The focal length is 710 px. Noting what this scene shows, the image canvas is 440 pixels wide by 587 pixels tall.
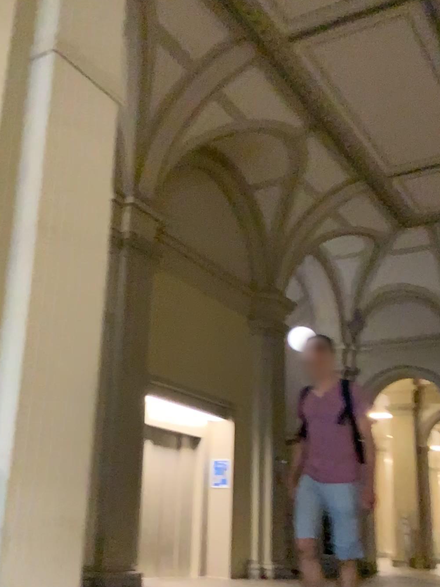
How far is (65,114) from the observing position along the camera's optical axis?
12.7 feet

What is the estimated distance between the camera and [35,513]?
3249mm

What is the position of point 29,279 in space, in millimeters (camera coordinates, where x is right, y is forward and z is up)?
(-952, 3503, 68)

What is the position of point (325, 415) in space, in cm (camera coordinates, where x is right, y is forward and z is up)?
(65, 430, -74)

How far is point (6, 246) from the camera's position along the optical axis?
11.6 ft

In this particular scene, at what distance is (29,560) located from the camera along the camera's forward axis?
3.18 m

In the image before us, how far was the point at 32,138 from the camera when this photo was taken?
146 inches

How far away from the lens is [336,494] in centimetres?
410

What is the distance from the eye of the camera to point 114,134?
4.30 meters

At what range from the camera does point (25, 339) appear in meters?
3.43

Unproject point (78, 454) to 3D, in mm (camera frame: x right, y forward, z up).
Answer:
(-702, 3454, -801)

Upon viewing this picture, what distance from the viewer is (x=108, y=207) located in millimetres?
4086
